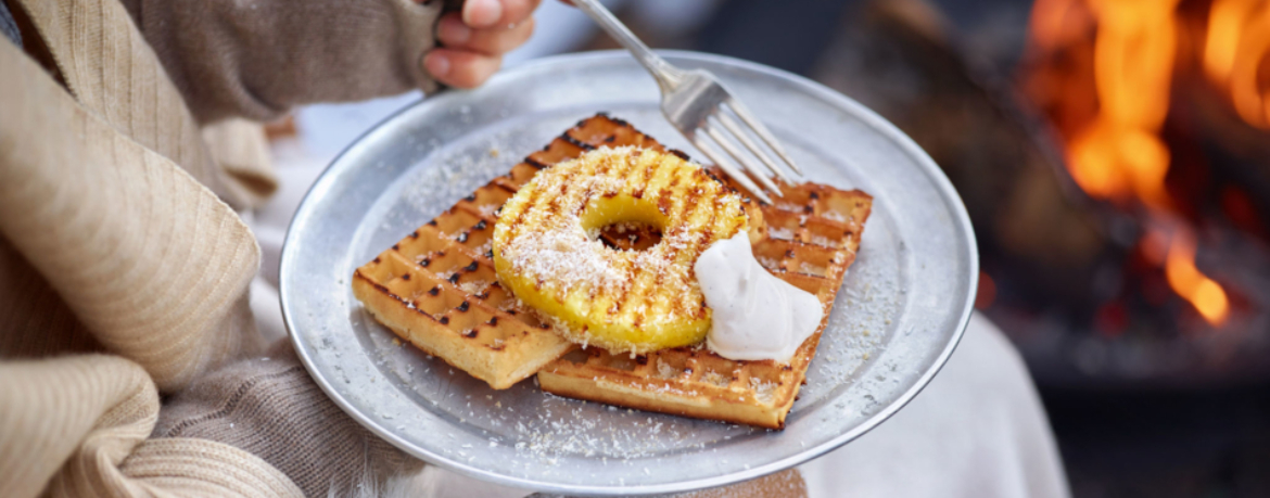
- width of the cream quenelle in scene: 1.8 inches
- width of the grilled pineapple ring: 3.6 inches
- longest extent of the dessert on plate: 6.7 inches
- camera-to-grilled pineapple ring distance: 16.1 inches
- Euclidean distance the cream quenelle at (752, 305) to the grilled pineapple ring at (604, 272): 2.0 inches
